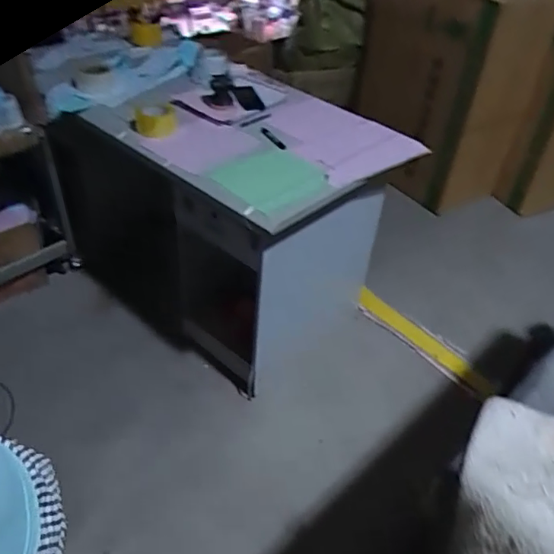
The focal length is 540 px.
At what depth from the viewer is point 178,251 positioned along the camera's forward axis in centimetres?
163.1

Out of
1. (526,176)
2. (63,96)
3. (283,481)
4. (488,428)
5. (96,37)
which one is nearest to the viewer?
(488,428)

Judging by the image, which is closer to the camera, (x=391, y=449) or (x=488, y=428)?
(x=488, y=428)

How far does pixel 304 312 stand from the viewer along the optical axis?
1.721 metres

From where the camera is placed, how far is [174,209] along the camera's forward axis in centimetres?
151.6

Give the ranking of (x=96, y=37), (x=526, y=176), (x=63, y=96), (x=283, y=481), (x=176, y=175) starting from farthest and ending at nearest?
(x=526, y=176) > (x=96, y=37) > (x=63, y=96) > (x=283, y=481) > (x=176, y=175)

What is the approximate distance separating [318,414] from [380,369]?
0.263 meters

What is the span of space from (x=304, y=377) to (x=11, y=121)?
1.235m

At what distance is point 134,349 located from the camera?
6.319 feet

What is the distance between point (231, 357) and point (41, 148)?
0.963m

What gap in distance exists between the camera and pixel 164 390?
1.829 metres

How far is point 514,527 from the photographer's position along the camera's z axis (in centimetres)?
55.1

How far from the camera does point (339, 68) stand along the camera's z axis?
252.3 centimetres

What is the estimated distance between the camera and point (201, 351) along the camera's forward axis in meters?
1.852

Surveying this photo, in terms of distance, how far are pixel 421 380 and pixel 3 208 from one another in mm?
1616

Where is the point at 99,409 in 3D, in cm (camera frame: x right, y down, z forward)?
(-60.0, 44.6, 183.4)

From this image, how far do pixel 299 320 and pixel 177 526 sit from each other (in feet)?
2.273

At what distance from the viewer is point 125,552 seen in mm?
1437

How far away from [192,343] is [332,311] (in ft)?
1.621

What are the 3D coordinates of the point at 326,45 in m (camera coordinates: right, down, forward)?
(0.231, -1.074, 2.515)

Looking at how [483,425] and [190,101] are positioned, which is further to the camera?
[190,101]

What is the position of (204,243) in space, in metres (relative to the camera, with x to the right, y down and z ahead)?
(-0.203, -0.095, 1.520)
